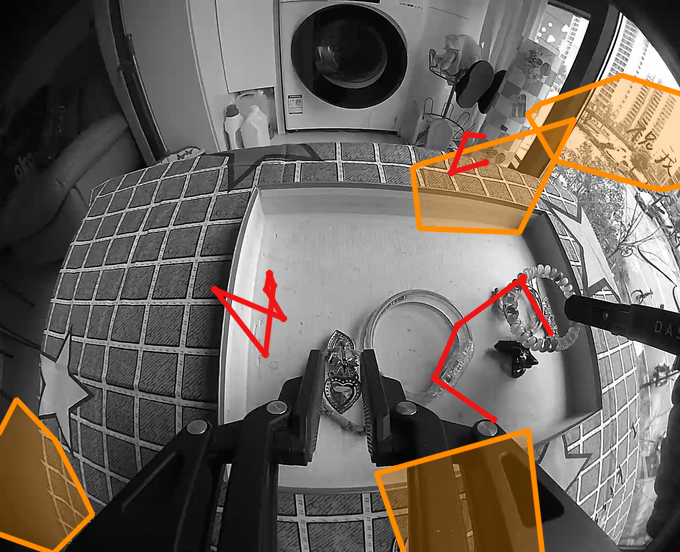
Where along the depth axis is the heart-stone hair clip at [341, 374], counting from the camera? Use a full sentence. The z-distance from the camera to the heart-stone hair clip at [341, 374] is 15 centimeters.
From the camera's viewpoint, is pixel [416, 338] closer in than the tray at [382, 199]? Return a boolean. true
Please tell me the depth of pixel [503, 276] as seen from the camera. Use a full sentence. From where the picture was taken, pixel [503, 276] is about 21 centimeters away.
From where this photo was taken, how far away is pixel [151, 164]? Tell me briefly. By my estimate, pixel [151, 164] is 86 centimeters from the camera.
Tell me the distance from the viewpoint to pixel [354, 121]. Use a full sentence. The estimated depth of pixel [354, 121] from the camera is 111 centimeters.
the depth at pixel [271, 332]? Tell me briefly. The distance between the lens and pixel [271, 332] is 17 centimeters.
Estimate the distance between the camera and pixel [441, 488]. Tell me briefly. The range from the camera to pixel [441, 488] is 4 centimeters.
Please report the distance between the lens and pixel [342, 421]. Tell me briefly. The camera sees pixel [342, 421] at a depth of 15 centimeters.
